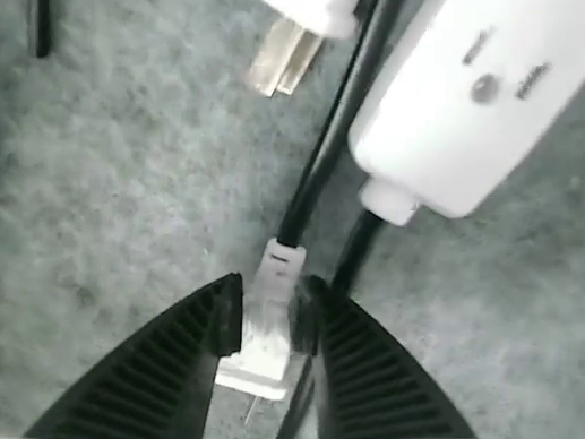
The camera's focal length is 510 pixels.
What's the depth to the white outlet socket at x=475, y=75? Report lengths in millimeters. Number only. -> 101
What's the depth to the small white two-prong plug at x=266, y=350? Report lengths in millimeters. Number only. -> 127
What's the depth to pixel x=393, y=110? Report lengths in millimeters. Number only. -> 104
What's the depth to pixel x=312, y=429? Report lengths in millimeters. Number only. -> 162
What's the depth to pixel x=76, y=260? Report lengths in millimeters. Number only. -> 140
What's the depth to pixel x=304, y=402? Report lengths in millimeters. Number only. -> 155
